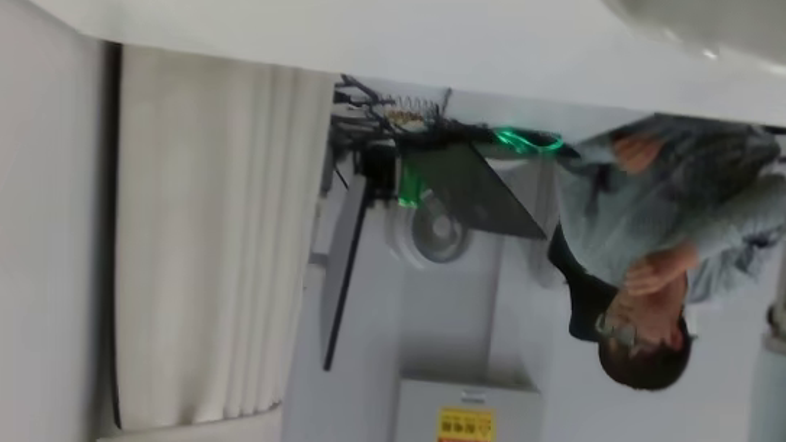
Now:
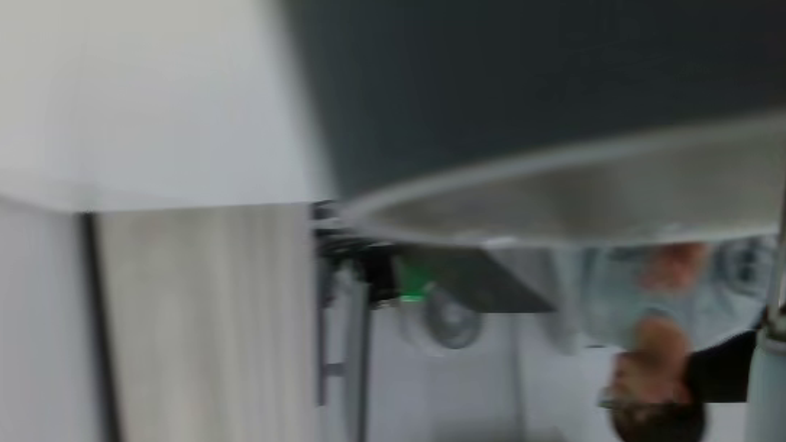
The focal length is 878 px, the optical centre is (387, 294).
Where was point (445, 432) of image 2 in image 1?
[411, 341]
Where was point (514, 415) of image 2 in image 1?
[482, 337]
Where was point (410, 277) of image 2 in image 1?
[408, 182]
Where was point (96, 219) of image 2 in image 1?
[122, 53]
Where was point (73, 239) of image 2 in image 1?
[96, 69]
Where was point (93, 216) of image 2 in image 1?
[120, 49]
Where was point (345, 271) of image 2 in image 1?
[346, 163]
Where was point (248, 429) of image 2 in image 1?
[238, 294]
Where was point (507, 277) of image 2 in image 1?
[506, 199]
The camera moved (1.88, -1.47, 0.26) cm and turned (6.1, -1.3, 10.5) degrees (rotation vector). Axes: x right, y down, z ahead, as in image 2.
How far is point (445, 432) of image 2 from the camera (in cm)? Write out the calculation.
Same point in image 1: (411, 341)
Lens distortion: small
Corrected for the turn = (411, 341) rotated by (-6.1, 1.3, -10.5) degrees = (448, 428)
Parallax in y = 428 - 432 = -4 px, too small to triangulate
Estimated depth ~ 357.8 cm
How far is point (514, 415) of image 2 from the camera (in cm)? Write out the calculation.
Same point in image 1: (482, 337)
Lens distortion: small
Corrected for the turn = (482, 337) rotated by (-6.1, 1.3, -10.5) degrees = (518, 411)
Parallax in x = 518 - 514 = 4 px, too small to triangulate
Estimated depth ~ 356.7 cm
